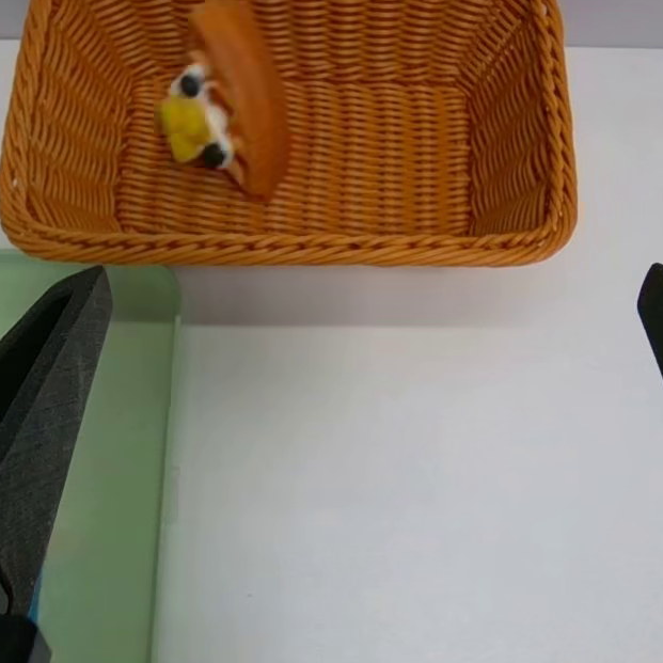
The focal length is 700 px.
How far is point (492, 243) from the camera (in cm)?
34.5
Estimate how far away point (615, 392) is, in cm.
40.9
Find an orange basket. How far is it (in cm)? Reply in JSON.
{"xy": [414, 31], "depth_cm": 43.2}
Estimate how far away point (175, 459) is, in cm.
39.6
